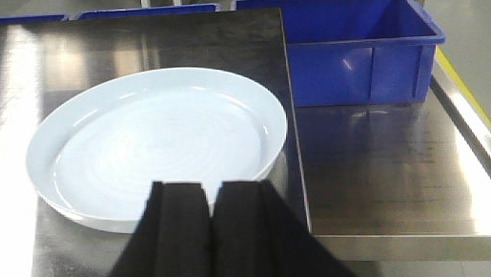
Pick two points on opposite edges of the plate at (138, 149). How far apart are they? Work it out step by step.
Real size ≈ 17.7 cm
Edge pixels: (34, 185), (279, 102)
Size in the image = sqrt((279 - 34)^2 + (185 - 102)^2) = 259 px
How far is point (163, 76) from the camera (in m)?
0.412
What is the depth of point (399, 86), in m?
1.068
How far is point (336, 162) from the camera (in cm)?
93.9
